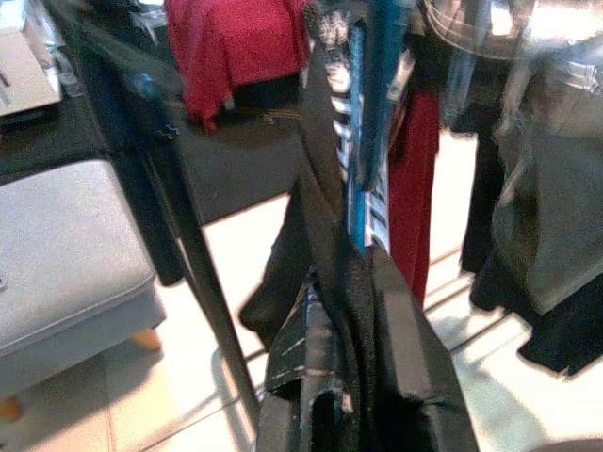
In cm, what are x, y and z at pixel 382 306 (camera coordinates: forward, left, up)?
(7.0, -1.5, -1.6)

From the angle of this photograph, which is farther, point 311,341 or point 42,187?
point 42,187

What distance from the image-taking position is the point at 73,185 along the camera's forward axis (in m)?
0.90

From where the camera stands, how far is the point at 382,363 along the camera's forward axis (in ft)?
0.21

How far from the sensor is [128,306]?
748mm

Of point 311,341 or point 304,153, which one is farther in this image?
point 304,153

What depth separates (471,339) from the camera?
90.6 centimetres

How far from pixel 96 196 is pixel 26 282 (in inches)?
9.69

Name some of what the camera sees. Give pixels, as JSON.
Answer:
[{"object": "blue hanger", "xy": [363, 141]}]

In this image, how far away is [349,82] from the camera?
11.8 cm

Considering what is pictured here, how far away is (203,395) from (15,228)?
540 millimetres

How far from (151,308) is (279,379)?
81.0cm

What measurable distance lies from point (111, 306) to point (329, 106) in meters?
0.73

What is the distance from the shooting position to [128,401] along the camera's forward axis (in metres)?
0.87

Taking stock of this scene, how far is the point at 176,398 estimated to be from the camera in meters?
0.86

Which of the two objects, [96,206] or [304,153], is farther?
[96,206]

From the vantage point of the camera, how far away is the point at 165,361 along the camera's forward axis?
3.050 ft

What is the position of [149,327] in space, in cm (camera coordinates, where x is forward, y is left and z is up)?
(83.2, 33.8, -23.4)
